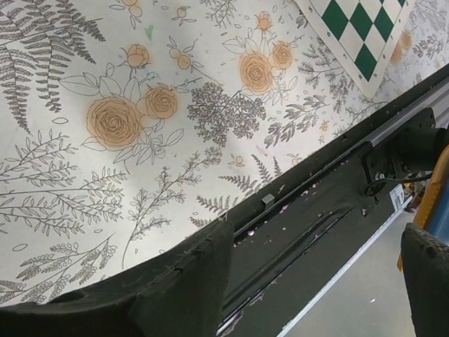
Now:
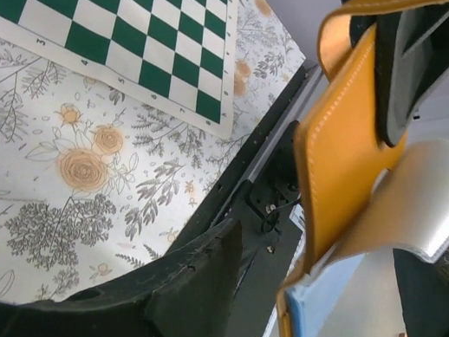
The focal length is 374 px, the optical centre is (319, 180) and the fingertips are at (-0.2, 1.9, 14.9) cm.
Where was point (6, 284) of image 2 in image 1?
[176, 138]
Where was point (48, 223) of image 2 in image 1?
[217, 104]
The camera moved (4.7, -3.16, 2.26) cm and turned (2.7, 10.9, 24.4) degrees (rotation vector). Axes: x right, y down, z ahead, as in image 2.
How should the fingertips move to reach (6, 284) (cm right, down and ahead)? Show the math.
In image 1: (176, 138)
Lens distortion: small
Without the rotation = (176, 138) rotated by (-2.7, -10.9, -24.4) degrees = (88, 237)
Parallax in x = 88 − 6 = 82 px
Pixels from centre = 88 − 319 = -231 px
Depth = (focal length × move right − pixels from centre × move ahead) / parallax = (374 × 4.7 − (-231) × 2.26) / 82 = (1757.8 − (-522.06)) / 82 = 2279.86 / 82 = 27.8 cm
Right of the camera ≈ -23.6 cm
Down from the camera ≈ 7.8 cm
Offset = (right, down, depth) − fingertips = (-23.6, 7.8, 27.8) − (-0.2, 1.9, 14.9) = (-23.4, 5.9, 12.9) cm
Between the fingers? no
